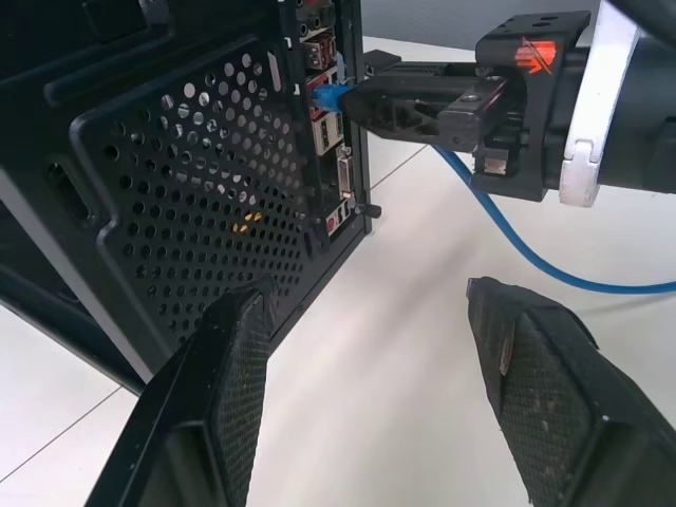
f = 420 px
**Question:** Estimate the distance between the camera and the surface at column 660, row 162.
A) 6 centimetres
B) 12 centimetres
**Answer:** B

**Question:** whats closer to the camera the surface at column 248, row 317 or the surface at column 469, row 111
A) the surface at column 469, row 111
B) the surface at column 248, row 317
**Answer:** B

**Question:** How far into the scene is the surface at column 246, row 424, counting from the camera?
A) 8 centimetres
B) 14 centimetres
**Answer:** A

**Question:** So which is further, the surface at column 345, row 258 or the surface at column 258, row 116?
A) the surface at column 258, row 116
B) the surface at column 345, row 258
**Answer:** B

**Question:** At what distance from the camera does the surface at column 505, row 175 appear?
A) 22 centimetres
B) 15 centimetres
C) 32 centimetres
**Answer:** B

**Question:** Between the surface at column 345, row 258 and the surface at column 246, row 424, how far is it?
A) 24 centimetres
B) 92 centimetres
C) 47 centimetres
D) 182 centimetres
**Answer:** A

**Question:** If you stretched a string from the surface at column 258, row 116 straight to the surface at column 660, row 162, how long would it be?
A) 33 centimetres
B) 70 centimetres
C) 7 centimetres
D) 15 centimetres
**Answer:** D

